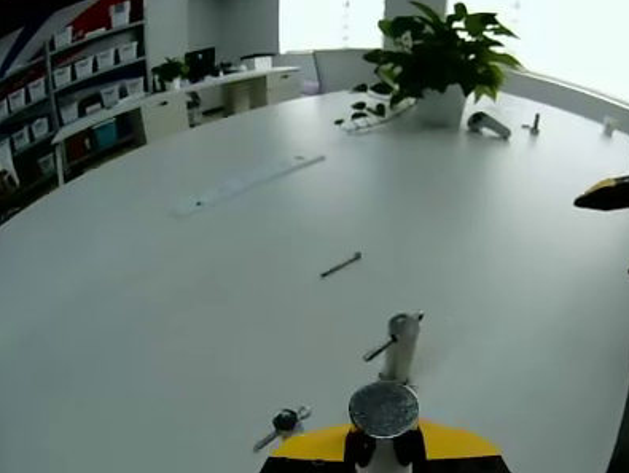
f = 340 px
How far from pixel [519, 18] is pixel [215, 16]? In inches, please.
approximately 192.0in

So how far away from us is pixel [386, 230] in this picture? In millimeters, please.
approximately 409mm

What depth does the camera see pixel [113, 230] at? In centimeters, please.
approximately 48.7cm

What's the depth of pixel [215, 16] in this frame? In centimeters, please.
approximately 474.5cm

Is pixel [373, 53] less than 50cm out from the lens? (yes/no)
no

